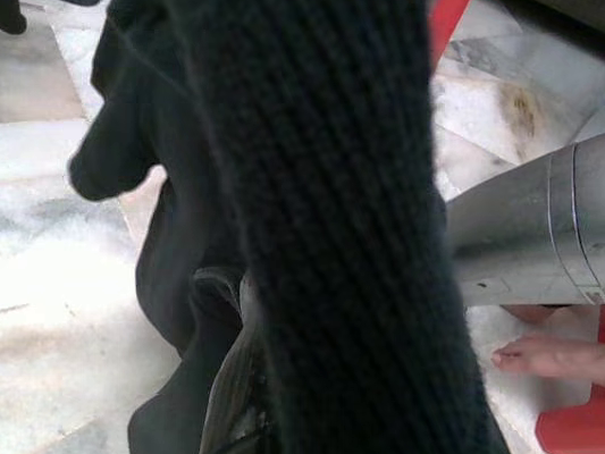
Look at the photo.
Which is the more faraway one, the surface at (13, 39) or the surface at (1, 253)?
the surface at (13, 39)

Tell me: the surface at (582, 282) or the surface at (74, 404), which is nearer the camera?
the surface at (582, 282)

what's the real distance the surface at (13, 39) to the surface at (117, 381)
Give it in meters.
about 0.706 m

